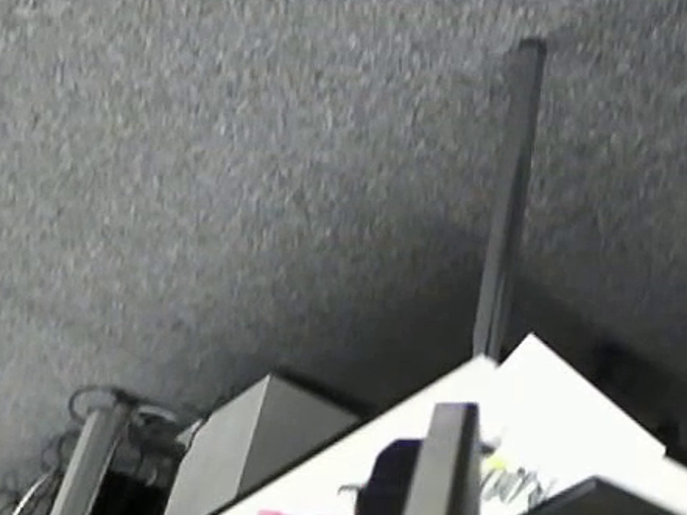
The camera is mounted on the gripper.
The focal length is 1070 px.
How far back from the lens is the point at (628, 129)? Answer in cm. Looks like 195.2 cm.
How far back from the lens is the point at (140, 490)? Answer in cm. Looks like 338.0 cm.
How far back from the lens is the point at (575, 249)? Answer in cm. Looks like 224.0 cm.
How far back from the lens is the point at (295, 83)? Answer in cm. Looks like 204.6 cm.
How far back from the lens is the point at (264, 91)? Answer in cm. Looks like 207.8 cm.
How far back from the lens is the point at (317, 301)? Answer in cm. Looks like 257.0 cm.
